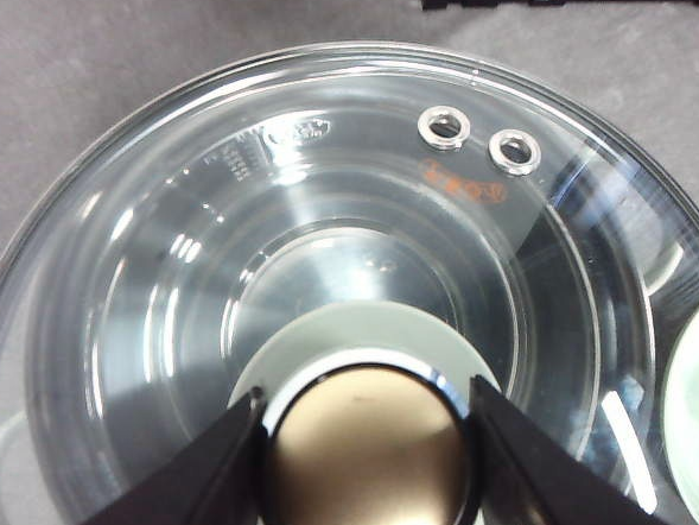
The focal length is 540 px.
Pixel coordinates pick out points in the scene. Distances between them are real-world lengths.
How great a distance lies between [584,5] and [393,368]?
35.8 centimetres

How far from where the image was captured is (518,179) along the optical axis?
0.21 meters

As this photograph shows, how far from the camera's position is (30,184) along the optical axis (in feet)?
1.15

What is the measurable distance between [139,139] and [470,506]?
150 millimetres

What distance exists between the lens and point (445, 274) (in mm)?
312

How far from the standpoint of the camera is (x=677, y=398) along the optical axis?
0.34 m

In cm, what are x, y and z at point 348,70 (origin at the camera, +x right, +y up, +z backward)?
(0.0, 6.6, -18.7)

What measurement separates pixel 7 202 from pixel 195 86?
0.763 feet

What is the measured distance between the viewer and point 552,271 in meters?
0.25

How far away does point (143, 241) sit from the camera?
206 mm

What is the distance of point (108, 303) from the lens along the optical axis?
0.674 ft

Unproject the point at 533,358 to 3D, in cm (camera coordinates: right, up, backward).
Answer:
(9.8, -5.1, -28.4)

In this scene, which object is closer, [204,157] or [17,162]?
[204,157]

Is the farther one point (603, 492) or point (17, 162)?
point (17, 162)

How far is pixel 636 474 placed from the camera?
0.19 metres

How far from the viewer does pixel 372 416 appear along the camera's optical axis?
0.11 metres

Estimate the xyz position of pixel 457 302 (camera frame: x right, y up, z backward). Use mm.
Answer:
(63, -23, -313)

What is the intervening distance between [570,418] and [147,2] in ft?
1.16

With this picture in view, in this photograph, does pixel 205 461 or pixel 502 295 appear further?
pixel 502 295

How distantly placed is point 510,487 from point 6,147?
1.222ft

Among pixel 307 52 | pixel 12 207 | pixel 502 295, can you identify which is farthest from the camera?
pixel 12 207

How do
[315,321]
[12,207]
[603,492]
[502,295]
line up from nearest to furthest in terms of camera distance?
[603,492] → [315,321] → [502,295] → [12,207]

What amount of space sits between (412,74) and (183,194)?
9.4 cm
